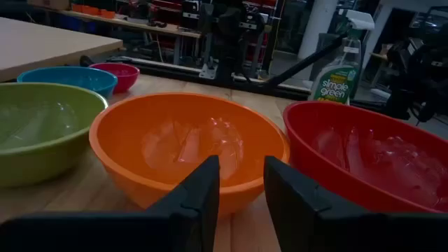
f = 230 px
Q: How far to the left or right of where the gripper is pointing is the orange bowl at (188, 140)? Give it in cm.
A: Left: 6.8cm
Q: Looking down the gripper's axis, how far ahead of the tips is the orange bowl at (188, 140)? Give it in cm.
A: 22.5cm
